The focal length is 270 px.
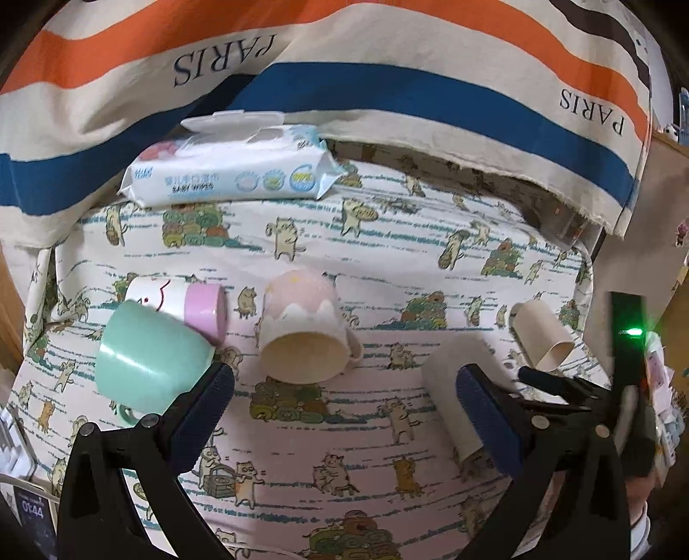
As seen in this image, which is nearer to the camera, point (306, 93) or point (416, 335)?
point (306, 93)

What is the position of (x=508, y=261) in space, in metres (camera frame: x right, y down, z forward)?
(0.243, -0.038, 0.332)

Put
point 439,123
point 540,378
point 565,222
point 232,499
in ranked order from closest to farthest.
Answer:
point 232,499
point 540,378
point 439,123
point 565,222

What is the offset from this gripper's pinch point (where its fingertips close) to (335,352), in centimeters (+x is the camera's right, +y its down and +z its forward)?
(-0.6, 2.3, 10.2)

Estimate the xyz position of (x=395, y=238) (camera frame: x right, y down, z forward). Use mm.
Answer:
(57, -54, 280)

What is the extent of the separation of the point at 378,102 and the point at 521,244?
27.3cm

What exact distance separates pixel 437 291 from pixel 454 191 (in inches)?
6.24

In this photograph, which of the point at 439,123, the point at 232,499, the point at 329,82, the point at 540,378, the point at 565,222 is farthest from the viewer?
the point at 565,222

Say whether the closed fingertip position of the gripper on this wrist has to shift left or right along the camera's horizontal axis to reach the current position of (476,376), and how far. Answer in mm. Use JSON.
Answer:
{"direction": "right", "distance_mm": 54}

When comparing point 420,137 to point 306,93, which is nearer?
point 306,93

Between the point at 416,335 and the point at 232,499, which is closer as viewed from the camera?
the point at 232,499

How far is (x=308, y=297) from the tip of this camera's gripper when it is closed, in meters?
0.113

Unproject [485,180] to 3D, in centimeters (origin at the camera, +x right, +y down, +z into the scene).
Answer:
(26.9, -20.2, 41.6)

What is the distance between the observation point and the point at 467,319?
0.376 meters

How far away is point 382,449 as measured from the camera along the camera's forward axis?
20.7 centimetres

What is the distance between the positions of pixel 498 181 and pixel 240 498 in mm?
600

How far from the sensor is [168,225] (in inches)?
8.71

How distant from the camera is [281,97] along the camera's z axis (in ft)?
0.753

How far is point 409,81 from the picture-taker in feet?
0.744

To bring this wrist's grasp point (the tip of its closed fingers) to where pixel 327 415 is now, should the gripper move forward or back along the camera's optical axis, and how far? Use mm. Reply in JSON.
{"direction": "forward", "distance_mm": 100}

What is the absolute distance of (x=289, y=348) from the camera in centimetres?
22.8

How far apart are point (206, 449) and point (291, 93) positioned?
0.358 metres

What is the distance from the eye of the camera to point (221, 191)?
8.15 inches

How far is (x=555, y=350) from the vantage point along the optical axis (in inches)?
12.55

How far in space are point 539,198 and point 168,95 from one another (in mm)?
658

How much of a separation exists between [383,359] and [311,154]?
0.757ft

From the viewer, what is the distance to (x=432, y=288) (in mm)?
335
